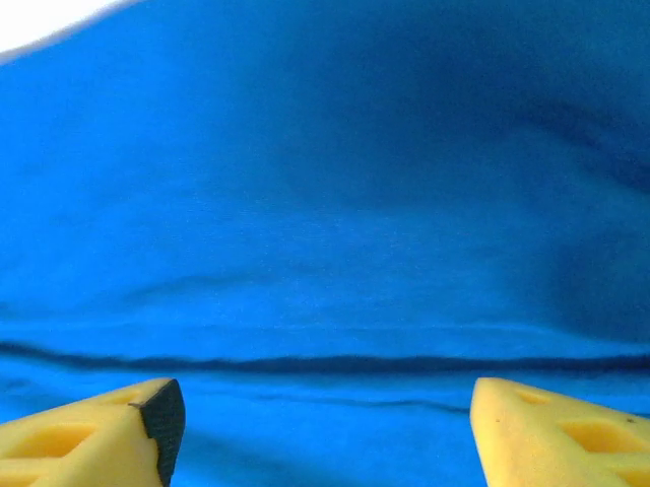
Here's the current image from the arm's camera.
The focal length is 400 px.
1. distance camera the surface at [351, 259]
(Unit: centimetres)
About 13.3 cm
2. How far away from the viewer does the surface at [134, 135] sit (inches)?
About 6.0 in
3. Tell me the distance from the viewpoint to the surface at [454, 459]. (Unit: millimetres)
About 137 mm
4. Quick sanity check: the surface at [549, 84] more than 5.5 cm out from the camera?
Yes
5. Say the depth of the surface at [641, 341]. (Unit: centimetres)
About 10.8 cm
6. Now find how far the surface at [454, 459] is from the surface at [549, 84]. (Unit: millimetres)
About 121 mm
